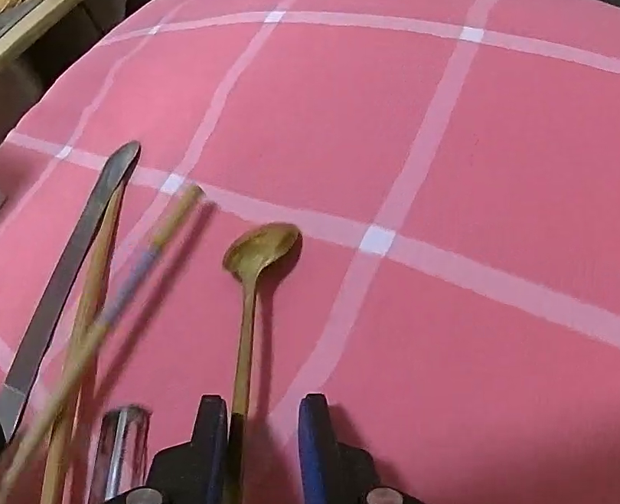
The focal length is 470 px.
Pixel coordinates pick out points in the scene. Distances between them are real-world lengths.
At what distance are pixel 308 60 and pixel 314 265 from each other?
0.341 feet

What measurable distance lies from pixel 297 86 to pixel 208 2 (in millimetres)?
134

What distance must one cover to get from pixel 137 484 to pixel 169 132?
0.161 meters

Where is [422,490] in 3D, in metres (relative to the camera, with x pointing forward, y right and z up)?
(0.103, 0.029, -0.058)

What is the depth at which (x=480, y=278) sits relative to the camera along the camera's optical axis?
13.0 cm

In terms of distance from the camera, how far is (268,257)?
156 millimetres

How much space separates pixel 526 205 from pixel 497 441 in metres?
0.071

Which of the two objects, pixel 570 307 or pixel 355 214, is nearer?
pixel 570 307

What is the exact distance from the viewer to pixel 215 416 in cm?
10.4

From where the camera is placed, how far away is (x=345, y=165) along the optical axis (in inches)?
6.62

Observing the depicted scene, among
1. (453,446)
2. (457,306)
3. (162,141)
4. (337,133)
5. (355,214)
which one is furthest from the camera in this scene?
(162,141)

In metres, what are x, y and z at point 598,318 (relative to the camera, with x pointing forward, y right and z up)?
(0.111, 0.080, -0.016)

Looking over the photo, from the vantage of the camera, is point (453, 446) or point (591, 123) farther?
point (591, 123)

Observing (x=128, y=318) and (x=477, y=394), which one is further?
(x=128, y=318)

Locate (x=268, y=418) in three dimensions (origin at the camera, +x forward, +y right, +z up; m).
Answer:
(0.129, -0.011, -0.048)

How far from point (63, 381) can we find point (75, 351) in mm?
13

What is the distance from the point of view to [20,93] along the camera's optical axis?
0.584m

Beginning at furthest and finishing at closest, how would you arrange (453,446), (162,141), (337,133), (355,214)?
(162,141) → (337,133) → (355,214) → (453,446)

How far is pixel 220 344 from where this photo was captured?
0.148 metres

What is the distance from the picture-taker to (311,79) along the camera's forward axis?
196 millimetres

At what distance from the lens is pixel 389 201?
0.154m

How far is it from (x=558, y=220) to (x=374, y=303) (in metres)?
0.063

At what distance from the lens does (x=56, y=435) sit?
0.457ft
